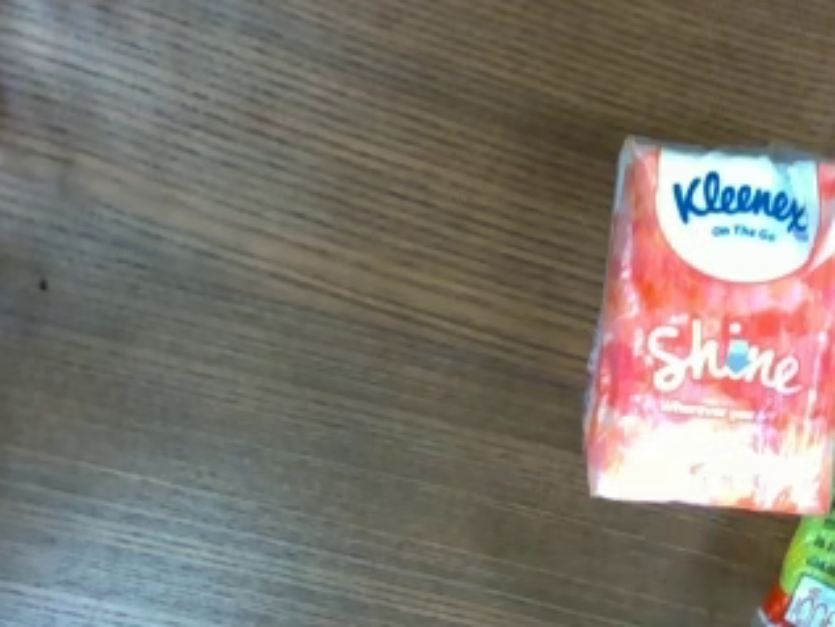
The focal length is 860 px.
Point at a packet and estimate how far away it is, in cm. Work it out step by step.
Position in the image: (736, 225)
Endpoints: (704, 503), (743, 152)
Span in the image = √((743 - 704)² + (503 - 152)²) = 353 px
True span ≈ 7.2 cm
Depth = focal length · true span / span in the image = 860 · 7.2 / 353 = 17.5 cm
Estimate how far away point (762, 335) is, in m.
0.174
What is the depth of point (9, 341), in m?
0.204
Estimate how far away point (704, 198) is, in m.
0.169
